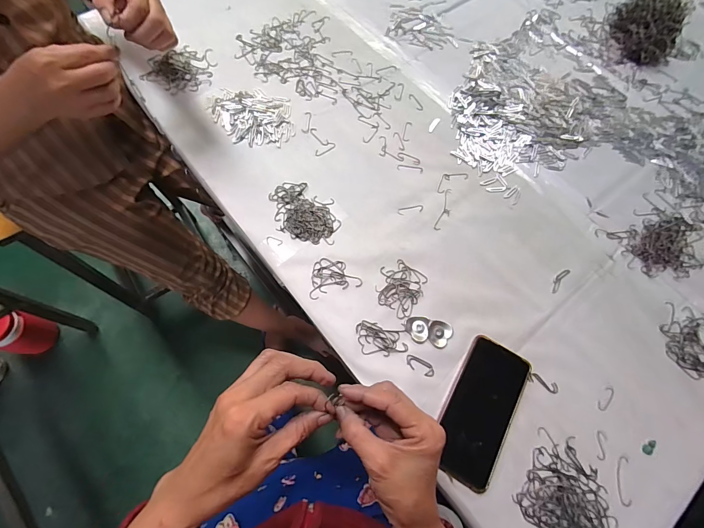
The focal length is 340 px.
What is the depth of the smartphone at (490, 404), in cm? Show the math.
Opposite edges: (504, 347), (453, 478)
Real size across the view ≈ 17.4 cm
Size in the image = √((504 − 453)² + (478 − 347)²) = 141 px
Depth = focal length × real size / size in the image = 340 × 17.4 / 141 = 42.0 cm
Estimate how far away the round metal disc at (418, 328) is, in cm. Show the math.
Opposite edges: (418, 316), (418, 343)
Real size across the view ≈ 3.7 cm
Size in the image = 343 − 316 = 27 px
Depth = focal length × real size / size in the image = 340 × 3.7 / 27 = 46.6 cm
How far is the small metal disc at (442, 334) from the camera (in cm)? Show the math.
Opposite edges: (440, 320), (440, 349)
Real size across the view ≈ 3.8 cm
Size in the image = 349 − 320 = 29 px
Depth = focal length × real size / size in the image = 340 × 3.8 / 29 = 44.6 cm
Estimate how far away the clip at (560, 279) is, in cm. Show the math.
Opposite edges: (568, 269), (552, 293)
Real size across the view ≈ 4.3 cm
Size in the image = √((568 − 552)² + (293 − 269)²) = 29 px
Depth = focal length × real size / size in the image = 340 × 4.3 / 29 = 50.4 cm
